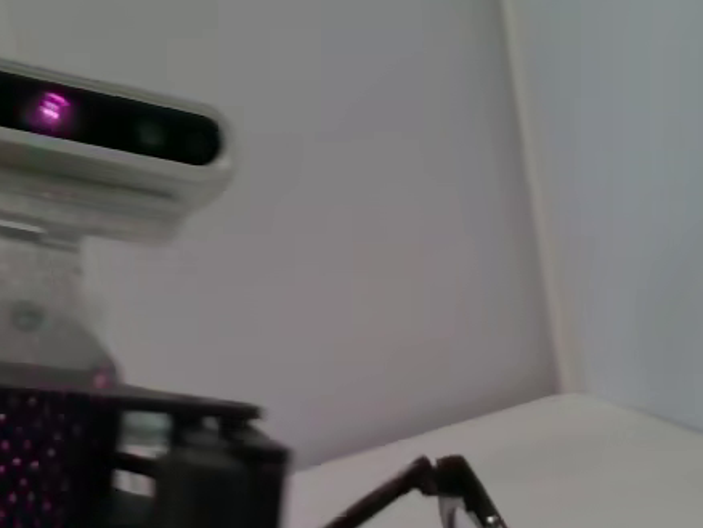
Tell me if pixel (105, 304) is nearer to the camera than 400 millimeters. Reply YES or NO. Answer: NO
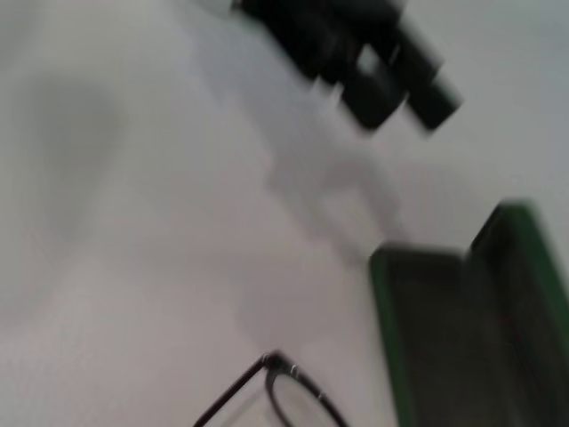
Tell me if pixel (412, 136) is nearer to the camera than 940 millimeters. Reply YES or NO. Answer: YES
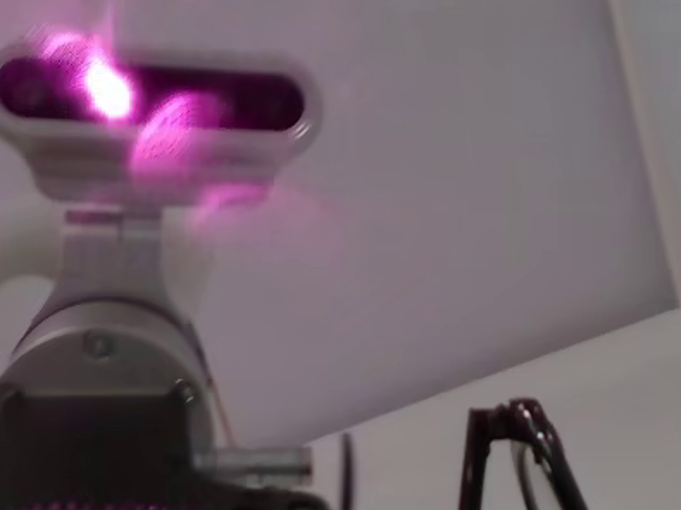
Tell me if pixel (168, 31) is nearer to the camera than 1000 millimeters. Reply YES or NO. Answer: YES
